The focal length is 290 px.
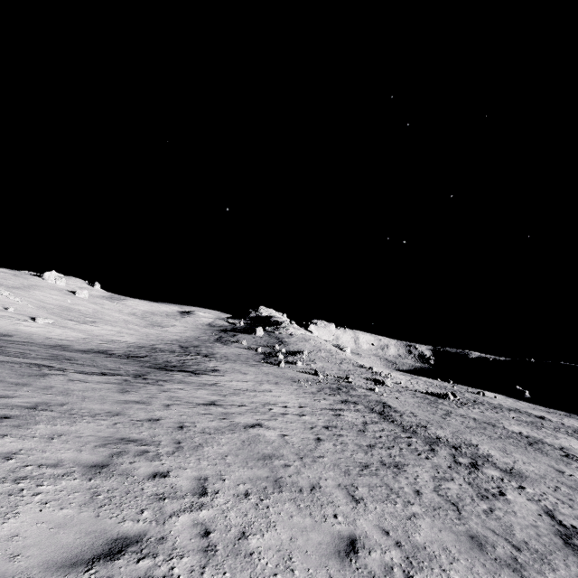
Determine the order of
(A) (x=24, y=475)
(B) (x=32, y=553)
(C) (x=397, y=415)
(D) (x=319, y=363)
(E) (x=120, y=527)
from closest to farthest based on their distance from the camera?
(B) (x=32, y=553) → (E) (x=120, y=527) → (A) (x=24, y=475) → (C) (x=397, y=415) → (D) (x=319, y=363)

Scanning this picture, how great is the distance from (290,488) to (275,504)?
1.09 m

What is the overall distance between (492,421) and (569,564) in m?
35.8

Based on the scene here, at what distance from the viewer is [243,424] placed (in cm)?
1227

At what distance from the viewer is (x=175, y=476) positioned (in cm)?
641

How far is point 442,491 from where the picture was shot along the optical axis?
10.2m

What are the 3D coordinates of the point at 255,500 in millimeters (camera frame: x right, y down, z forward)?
(-742, 4640, 6332)

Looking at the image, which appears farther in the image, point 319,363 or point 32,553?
point 319,363

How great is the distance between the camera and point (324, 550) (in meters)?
5.23

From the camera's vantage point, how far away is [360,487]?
28.5 feet

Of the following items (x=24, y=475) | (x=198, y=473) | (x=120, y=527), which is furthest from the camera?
(x=198, y=473)

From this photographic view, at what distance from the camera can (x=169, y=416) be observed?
10727 mm

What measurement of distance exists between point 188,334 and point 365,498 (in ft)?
251

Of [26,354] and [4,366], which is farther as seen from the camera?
[26,354]

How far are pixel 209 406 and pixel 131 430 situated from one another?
574 centimetres

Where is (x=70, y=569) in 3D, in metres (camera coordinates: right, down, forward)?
(-2.61, 3.36, 3.46)

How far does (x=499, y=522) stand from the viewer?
8812 mm

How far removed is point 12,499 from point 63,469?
4.09 feet

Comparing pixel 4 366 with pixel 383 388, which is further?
pixel 383 388

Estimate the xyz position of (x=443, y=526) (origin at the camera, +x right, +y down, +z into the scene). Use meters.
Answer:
(4.07, 6.24, 7.60)

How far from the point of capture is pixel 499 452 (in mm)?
19812

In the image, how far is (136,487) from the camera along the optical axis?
5574mm

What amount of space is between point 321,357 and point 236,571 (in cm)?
7064
